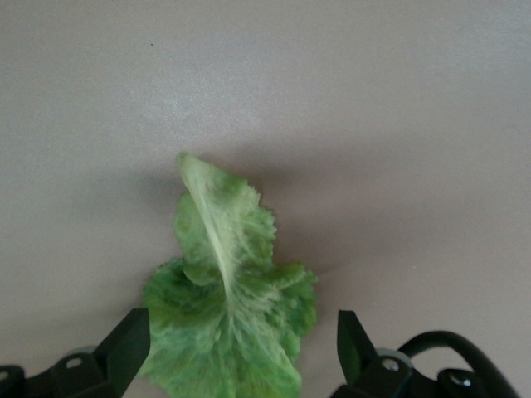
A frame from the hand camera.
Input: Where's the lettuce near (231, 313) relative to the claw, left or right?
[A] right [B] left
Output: [B] left
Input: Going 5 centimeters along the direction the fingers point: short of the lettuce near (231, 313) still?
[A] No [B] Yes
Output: [A] No
